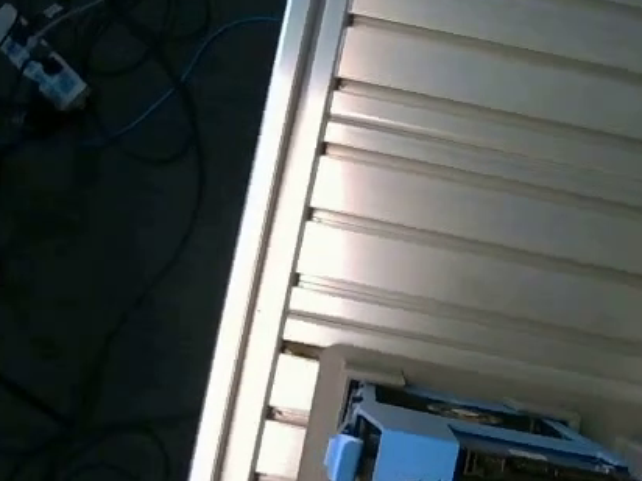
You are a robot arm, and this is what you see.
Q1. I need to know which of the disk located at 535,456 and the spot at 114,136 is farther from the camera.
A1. the spot at 114,136

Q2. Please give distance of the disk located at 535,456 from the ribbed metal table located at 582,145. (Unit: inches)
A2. 8.5 in

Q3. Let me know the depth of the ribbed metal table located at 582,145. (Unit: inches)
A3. 14.0 in

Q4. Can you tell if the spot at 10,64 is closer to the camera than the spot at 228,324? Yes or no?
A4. no

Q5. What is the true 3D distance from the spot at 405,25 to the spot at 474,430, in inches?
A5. 9.8 in

